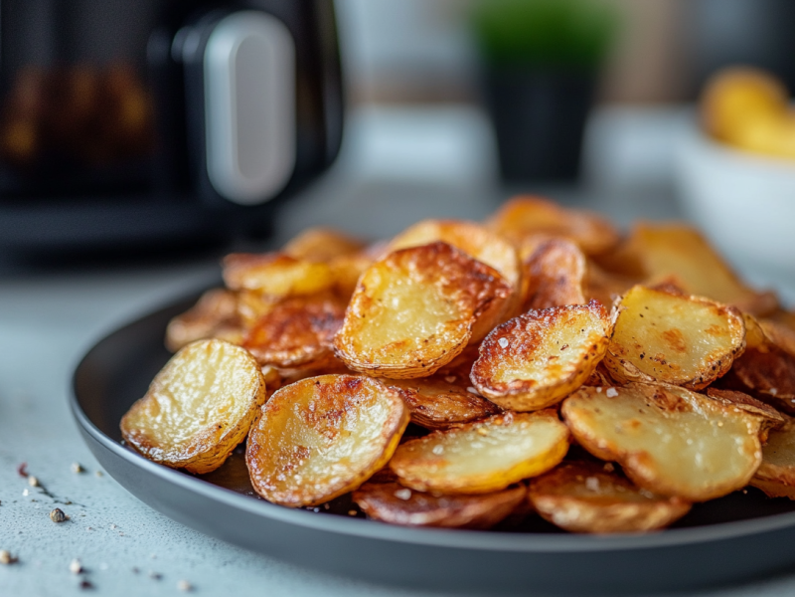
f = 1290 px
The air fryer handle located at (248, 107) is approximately 4.3cm in width.
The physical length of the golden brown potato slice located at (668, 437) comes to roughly 6.6cm.
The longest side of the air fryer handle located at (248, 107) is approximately 9.2cm.
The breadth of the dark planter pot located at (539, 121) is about 7.4cm.
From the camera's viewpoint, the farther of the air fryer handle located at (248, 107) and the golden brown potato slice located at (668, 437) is the air fryer handle.
